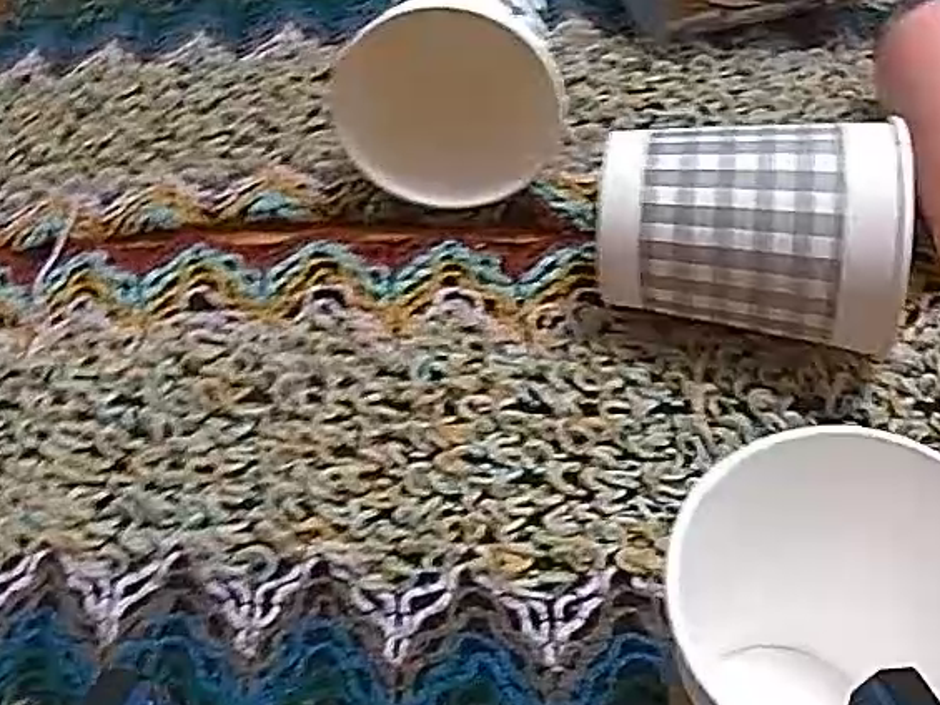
**In image coordinates where x increases rightward, what sign, negative or positive, does the horizontal displacement from the white patterned cup at [448, 77] to the grey checked cup at [756, 260] have?**
positive

**Scanning the image like a line of Arabic text, which would you come to first, the white patterned cup at [448, 77] or the grey checked cup at [756, 260]?**
the grey checked cup

